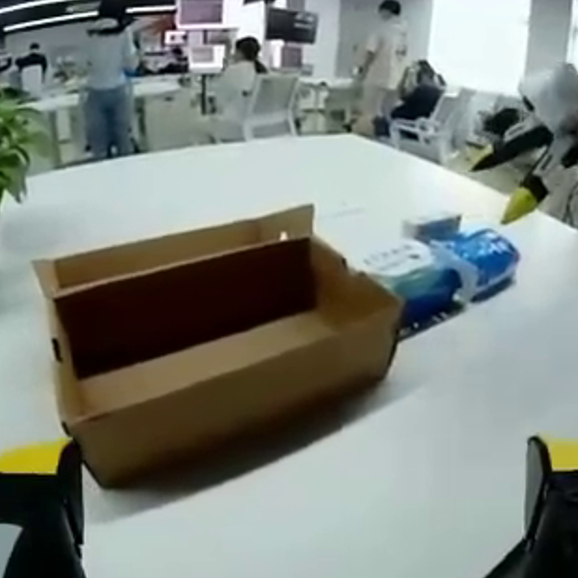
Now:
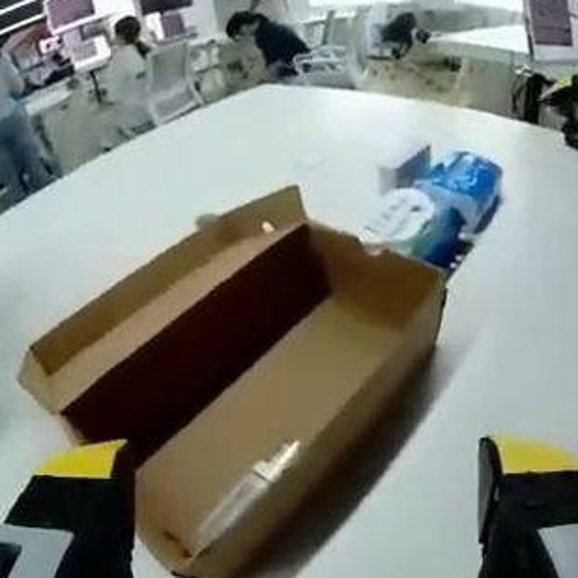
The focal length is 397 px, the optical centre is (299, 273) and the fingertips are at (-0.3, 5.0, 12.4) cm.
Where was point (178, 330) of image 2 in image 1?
[171, 278]
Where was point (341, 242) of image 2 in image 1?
[331, 259]
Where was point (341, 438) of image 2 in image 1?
[253, 399]
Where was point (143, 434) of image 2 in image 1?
[110, 355]
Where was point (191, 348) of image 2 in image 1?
[177, 299]
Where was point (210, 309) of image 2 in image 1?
[204, 273]
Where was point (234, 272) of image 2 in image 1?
[235, 251]
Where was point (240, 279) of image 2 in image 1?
[238, 260]
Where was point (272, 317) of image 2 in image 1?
[259, 306]
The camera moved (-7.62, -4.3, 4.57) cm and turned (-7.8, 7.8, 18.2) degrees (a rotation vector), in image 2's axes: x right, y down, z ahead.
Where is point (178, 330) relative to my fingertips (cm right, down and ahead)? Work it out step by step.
Same point in image 1: (171, 278)
Lens distortion: small
Without the rotation = (171, 278) rotated by (7.8, -7.8, -18.2) degrees = (109, 274)
Disparity in x = 109 − 178 = -69 px
Pixels from centre = 109 − 299 = -190 px
Depth = (focal length × move right − pixels from centre × move ahead) ÷ disparity = (397 × (-7.62) − (-190) × 4.57) ÷ (-69) = (-3025.14 − (-868.3)) ÷ (-69) = -2156.84 ÷ (-69) = 31.3 cm
Right of the camera ≈ -9.9 cm
Down from the camera ≈ 4.7 cm
Offset = (right, down, depth) − fingertips = (-9.9, 4.7, 31.3) − (-0.3, 5.0, 12.4) = (-9.6, -0.3, 18.9) cm
Between the fingers? no
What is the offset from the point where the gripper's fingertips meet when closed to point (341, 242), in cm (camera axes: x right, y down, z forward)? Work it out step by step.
Same point in image 1: (331, 259)
Lens distortion: small
Without the rotation = (331, 259) rotated by (7.8, -7.8, -18.2) degrees = (263, 204)
Disparity in x = 263 − 341 = -78 px
Pixels from centre = 263 − 299 = -36 px
Depth = (focal length × move right − pixels from centre × move ahead) ÷ disparity = (397 × (-7.62) − (-36) × 4.57) ÷ (-78) = (-3025.14 − (-164.52)) ÷ (-78) = -2860.62 ÷ (-78) = 36.7 cm
Right of the camera = (x − centre x) × depth ÷ focal length = (341 − 299) × 36.7 ÷ 397 = 3.9 cm
Down from the camera = (y − centre y) × depth ÷ focal length = (242 − 273) × 36.7 ÷ 397 = -2.9 cm
Offset = (right, down, depth) − fingertips = (3.9, -2.9, 36.7) − (-0.3, 5.0, 12.4) = (4.2, -7.9, 24.3) cm
Between the fingers? no
